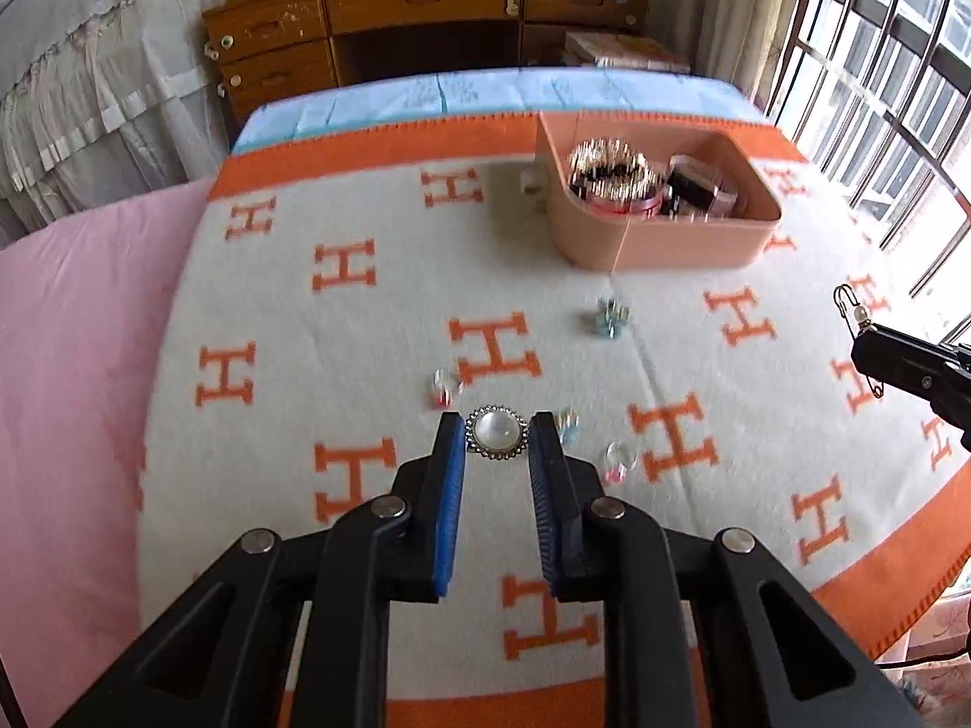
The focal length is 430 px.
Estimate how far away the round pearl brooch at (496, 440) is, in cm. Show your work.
Actual size ≈ 1.7 cm
Endpoints: (496, 406), (496, 460)
Apparent size = 460 - 406 = 54 px
Depth = focal length * actual size / apparent size = 430 * 1.7 / 54 = 13.5 cm
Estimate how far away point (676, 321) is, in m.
0.257
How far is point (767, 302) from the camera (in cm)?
26.6
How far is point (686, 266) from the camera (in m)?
0.280
